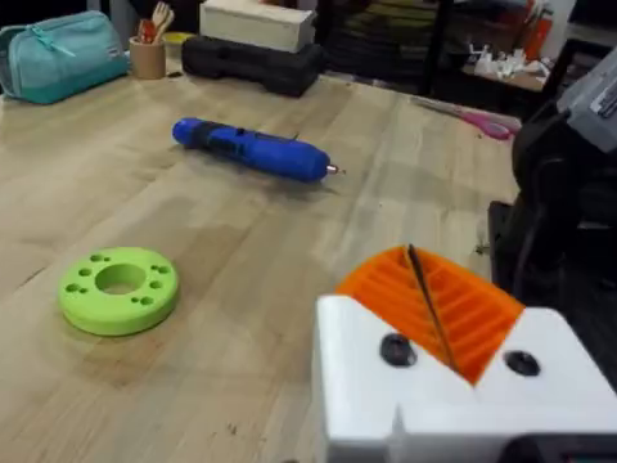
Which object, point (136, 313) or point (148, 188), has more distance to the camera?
point (148, 188)
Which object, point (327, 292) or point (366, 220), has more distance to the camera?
point (366, 220)
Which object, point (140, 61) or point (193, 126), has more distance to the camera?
point (140, 61)
